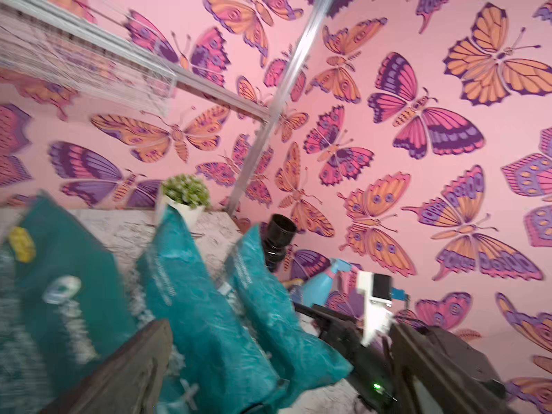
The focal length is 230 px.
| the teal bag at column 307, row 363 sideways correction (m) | right 0.027 |
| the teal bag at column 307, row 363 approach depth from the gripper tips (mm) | 74 |
